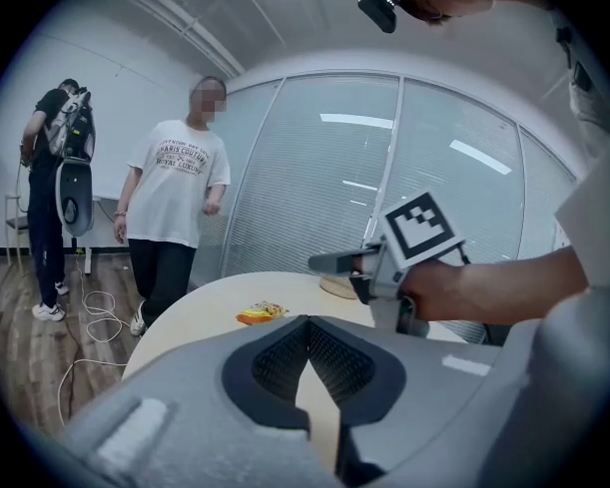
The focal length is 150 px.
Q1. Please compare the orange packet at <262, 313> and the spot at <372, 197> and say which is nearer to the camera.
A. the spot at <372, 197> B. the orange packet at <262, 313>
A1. B

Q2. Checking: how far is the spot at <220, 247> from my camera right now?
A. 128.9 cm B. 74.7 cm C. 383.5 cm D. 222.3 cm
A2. A

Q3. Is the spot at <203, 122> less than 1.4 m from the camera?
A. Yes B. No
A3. A

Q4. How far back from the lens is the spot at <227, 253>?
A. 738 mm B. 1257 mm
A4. B

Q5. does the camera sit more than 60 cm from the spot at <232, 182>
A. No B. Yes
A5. B

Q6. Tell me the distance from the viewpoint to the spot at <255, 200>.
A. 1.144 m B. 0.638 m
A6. A

